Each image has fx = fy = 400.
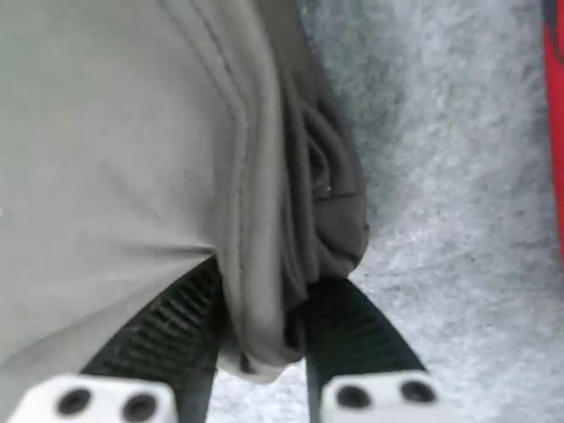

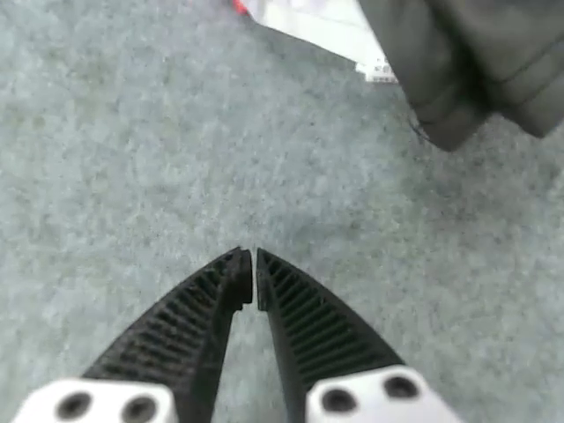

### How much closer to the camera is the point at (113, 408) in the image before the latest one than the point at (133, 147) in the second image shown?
83 mm.

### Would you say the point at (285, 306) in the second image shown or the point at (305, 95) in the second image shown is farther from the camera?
The point at (305, 95) in the second image shown.

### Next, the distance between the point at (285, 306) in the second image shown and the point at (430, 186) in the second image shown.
About 95 mm.

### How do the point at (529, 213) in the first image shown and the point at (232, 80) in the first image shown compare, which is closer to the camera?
The point at (232, 80) in the first image shown.

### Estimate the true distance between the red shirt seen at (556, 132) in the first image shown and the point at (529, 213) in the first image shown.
About 27 mm.

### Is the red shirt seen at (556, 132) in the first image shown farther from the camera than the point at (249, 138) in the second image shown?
No.

